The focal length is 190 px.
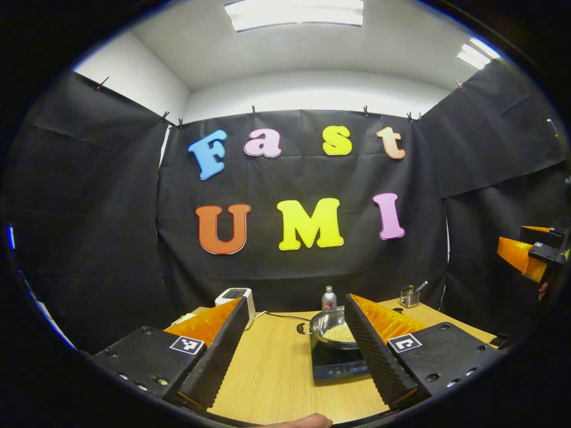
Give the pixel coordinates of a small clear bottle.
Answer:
(328, 298)

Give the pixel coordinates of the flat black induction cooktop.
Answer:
(336,365)

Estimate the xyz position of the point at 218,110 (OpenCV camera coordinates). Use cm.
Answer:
(-67.9, -115.0, 154.1)

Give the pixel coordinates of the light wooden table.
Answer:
(277, 374)

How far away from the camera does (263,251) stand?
38.58 inches

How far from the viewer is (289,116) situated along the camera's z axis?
1.178 metres

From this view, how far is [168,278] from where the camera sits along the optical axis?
0.905 m

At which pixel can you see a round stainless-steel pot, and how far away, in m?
(336, 328), 0.478 m

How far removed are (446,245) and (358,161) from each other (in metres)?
0.811

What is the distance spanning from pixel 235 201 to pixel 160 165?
679 mm

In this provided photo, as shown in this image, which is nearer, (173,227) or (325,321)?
(325,321)

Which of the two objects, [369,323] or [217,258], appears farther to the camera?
[217,258]

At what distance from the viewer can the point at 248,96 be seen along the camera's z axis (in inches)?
60.97

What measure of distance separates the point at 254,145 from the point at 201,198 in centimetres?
49.3

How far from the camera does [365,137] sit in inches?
43.69

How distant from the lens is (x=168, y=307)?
81.8cm

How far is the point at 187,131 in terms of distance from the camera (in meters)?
1.156

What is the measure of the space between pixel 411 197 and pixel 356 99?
1148 millimetres

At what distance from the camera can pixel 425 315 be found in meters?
0.482

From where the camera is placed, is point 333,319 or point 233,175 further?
point 233,175

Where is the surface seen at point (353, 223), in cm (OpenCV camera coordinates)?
(36.8, 5.6, 98.3)
